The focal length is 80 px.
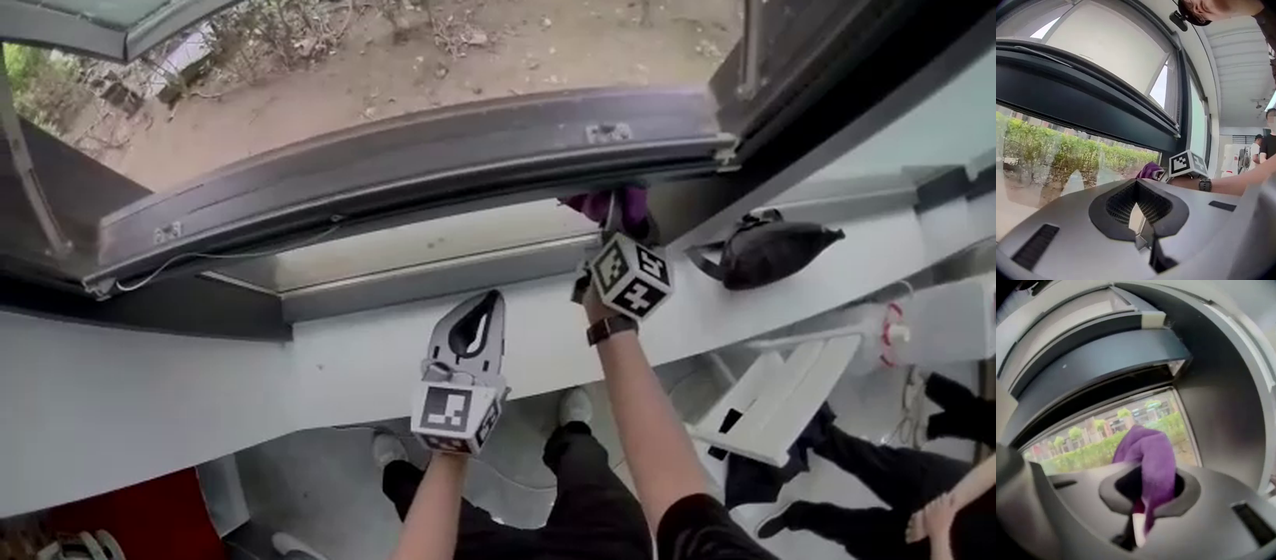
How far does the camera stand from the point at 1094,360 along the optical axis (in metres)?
0.070

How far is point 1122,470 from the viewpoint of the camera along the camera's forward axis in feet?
0.244

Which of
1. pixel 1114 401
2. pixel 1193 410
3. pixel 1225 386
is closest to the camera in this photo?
pixel 1225 386

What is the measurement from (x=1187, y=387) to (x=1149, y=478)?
12.3cm

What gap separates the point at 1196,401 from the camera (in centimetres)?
9.5

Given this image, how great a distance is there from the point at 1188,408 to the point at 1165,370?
3.03 inches

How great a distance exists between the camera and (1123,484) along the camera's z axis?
2.59 inches

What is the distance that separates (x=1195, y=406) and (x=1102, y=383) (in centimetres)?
13.7

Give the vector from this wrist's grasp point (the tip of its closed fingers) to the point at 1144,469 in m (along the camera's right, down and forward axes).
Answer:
(-0.005, -0.001, -0.032)

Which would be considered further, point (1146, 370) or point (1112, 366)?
point (1146, 370)

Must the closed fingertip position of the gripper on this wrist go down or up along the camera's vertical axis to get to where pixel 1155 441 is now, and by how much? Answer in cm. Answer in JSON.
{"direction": "up", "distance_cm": 2.6}

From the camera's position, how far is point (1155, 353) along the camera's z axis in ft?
0.235

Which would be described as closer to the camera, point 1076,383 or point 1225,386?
point 1225,386

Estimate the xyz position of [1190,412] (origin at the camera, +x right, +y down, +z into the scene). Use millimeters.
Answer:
(87, -12, 114)

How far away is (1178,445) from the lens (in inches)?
6.12

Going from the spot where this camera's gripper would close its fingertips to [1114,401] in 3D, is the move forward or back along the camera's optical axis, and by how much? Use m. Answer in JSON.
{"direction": "forward", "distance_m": 0.044}

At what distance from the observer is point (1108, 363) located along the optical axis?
7.1 centimetres

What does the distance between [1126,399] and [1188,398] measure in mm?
109

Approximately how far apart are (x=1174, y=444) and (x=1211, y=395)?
0.121 meters

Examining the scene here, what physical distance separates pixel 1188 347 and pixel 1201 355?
0.85 inches

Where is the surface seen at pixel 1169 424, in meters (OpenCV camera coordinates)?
(0.067, 0.009, 0.158)

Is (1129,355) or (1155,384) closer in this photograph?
(1129,355)

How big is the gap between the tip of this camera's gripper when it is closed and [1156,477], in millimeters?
42

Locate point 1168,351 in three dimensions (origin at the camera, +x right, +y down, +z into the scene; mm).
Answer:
(33, -76, 71)

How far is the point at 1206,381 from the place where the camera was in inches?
2.57

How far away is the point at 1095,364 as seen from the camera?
2.73 inches

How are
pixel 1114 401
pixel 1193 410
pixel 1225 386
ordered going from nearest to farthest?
pixel 1225 386
pixel 1193 410
pixel 1114 401
